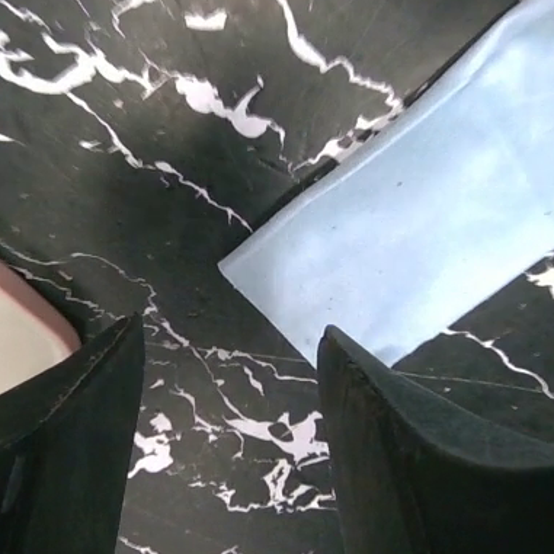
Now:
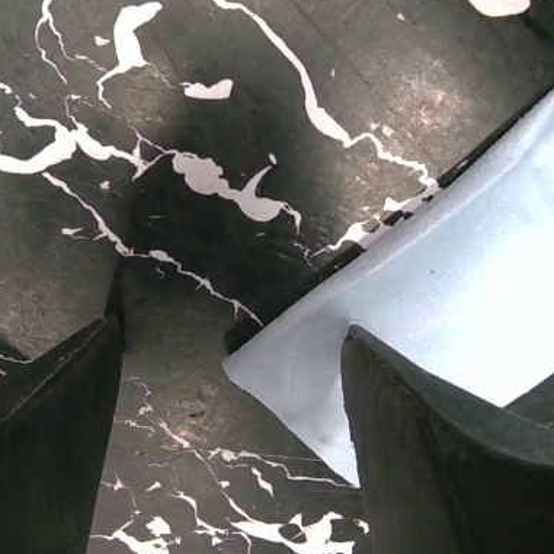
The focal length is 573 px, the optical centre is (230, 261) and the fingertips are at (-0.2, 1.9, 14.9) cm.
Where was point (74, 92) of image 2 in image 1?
[95, 23]
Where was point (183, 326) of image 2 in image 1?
[184, 231]
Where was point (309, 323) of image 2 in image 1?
[292, 228]
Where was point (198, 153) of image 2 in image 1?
[197, 77]
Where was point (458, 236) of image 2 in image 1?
[419, 150]
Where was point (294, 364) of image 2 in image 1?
[279, 268]
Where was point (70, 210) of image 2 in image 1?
[89, 126]
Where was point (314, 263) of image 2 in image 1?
[297, 176]
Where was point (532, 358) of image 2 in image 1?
[490, 266]
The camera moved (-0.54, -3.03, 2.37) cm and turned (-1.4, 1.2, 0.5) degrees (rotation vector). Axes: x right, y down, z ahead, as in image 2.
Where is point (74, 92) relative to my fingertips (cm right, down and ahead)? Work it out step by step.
Same point in image 1: (95, 23)
Lens distortion: small
With the camera's turn undone = (95, 23) rotated by (1.4, -1.2, -0.5) degrees = (79, 6)
Disparity in y = 6 − 92 = -86 px
Pixels from centre = 6 − 261 = -255 px
Depth = (focal length × move down − pixels from centre × move ahead) ÷ disparity = (573 × (-3.03) − (-255) × 2.37) ÷ (-86) = (-1736.19 − (-604.35)) ÷ (-86) = -1131.84 ÷ (-86) = 13.2 cm
Right of the camera = (x − centre x) × depth ÷ focal length = (74 − 230) × 13.2 ÷ 573 = -3.6 cm
Down from the camera = (y − centre y) × depth ÷ focal length = (92 − 261) × 13.2 ÷ 573 = -3.9 cm
From the fingertips = (right, down, depth) − fingertips = (-3.6, -3.9, 13.2) − (-0.2, 1.9, 14.9) = (-3.4, -5.8, -1.7) cm
Between the fingers? no
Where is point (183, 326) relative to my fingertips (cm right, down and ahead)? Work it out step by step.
Same point in image 1: (184, 231)
Lens distortion: small
With the camera's turn undone = (184, 231) rotated by (1.4, -1.2, -0.5) degrees = (171, 217)
Disparity in y = 217 − 326 = -109 px
Pixels from centre = 217 − 261 = -44 px
Depth = (focal length × move down − pixels from centre × move ahead) ÷ disparity = (573 × (-3.03) − (-44) × 2.37) ÷ (-109) = (-1736.19 − (-104.28)) ÷ (-109) = -1631.91 ÷ (-109) = 15.0 cm
Right of the camera = (x − centre x) × depth ÷ focal length = (183 − 230) × 15.0 ÷ 573 = -1.2 cm
Down from the camera = (y − centre y) × depth ÷ focal length = (326 − 261) × 15.0 ÷ 573 = 1.7 cm
From the fingertips = (right, down, depth) − fingertips = (-1.2, 1.7, 15.0) − (-0.2, 1.9, 14.9) = (-1.0, -0.2, 0.1) cm
Between the fingers? yes
